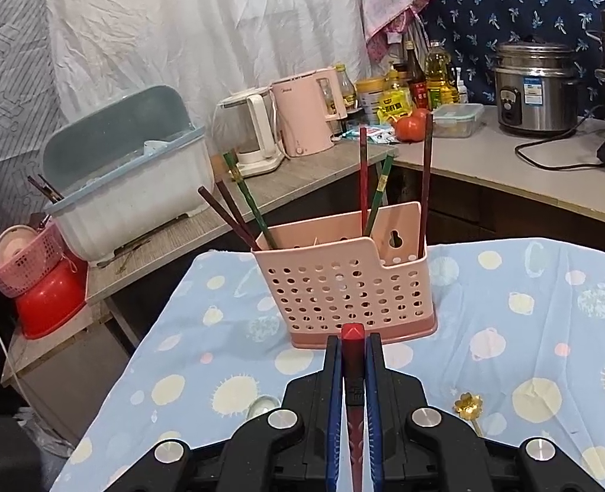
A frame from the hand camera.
more distant of the spot at pixel (553, 343) / the spot at pixel (197, 347) ... the spot at pixel (197, 347)
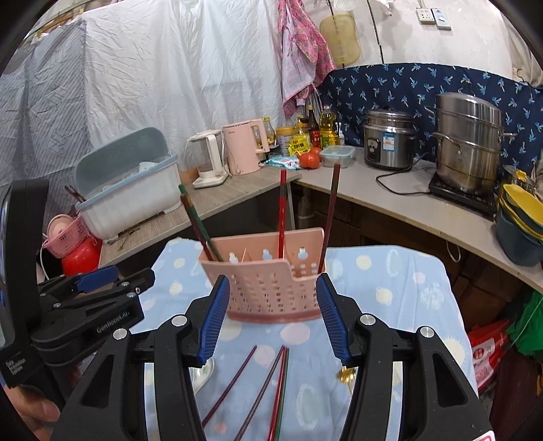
more distant of the spot at pixel (378, 164) / the spot at pixel (183, 337) ... the spot at pixel (378, 164)
